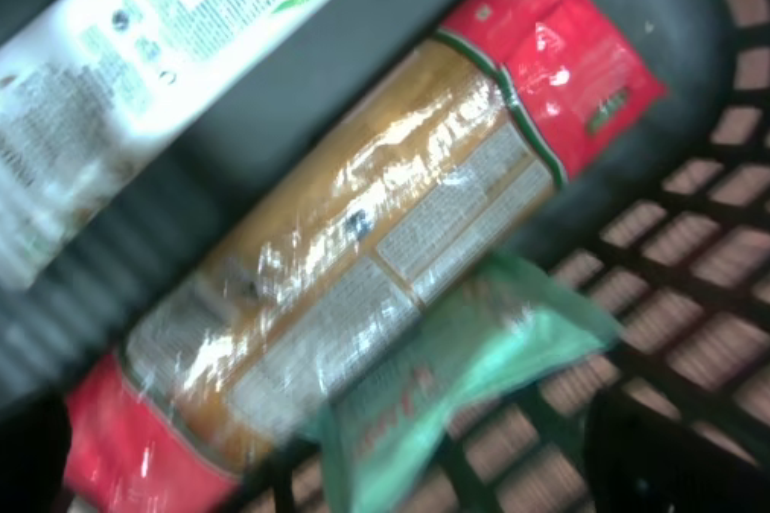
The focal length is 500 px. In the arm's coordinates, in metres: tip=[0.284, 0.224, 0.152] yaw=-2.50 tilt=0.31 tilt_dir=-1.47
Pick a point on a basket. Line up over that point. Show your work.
Basket: at (676, 247)
Going straight down, the gripper lands at: (274, 279)
Gap right in the picture ≈ 0.159 m
Gap up in the picture ≈ 0.012 m
Picture right, in the arm's axes = (cos(yaw), sin(yaw)) = (cos(-2.50), sin(-2.50)) = (-0.801, -0.598)
Picture up, in the arm's axes = (-sin(yaw), cos(yaw)) = (0.598, -0.801)
Move = gap right · picture right + gap up · picture up = 0.159 · (-0.801, -0.598) + 0.012 · (0.598, -0.801) = (-0.120, -0.105) m
New position = tip + move = (0.284, 0.224) + (-0.120, -0.105) = (0.164, 0.119) m
Length of the move = √((-0.120)² + (-0.105)²) = 0.159 m
Lined up before moving (within 0.02 m)? 0.159 ≥ 0.02, so no
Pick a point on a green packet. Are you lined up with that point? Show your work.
Green packet: at (510, 328)
Going straight down, the gripper lands at: (274, 279)
Gap right in the picture ≈ 0.079 m
Gap up in the picture ≈ -0.011 m
Picture right, in the arm's axes = (cos(yaw), sin(yaw)) = (cos(-2.50), sin(-2.50)) = (-0.801, -0.598)
Picture up, in the arm's axes = (-sin(yaw), cos(yaw)) = (0.598, -0.801)
Move = gap right · picture right + gap up · picture up = 0.079 · (-0.801, -0.598) + (-0.011) · (0.598, -0.801) = (-0.070, -0.038) m
New position = tip + move = (0.284, 0.224) + (-0.070, -0.038) = (0.214, 0.186) m
Length of the move = √((-0.070)² + (-0.038)²) = 0.080 m
Lined up (within 0.02 m)? 0.080 ≥ 0.02, so no
